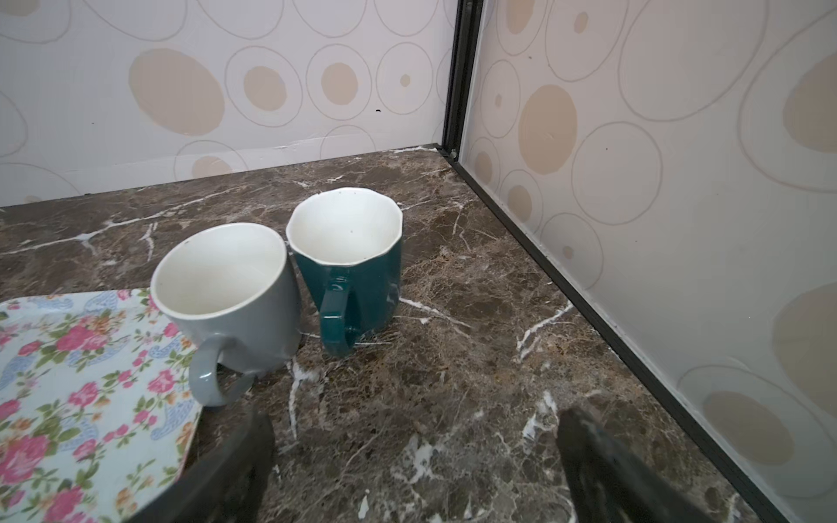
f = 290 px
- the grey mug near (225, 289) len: 11.0 cm
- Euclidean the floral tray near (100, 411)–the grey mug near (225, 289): 12.6 cm
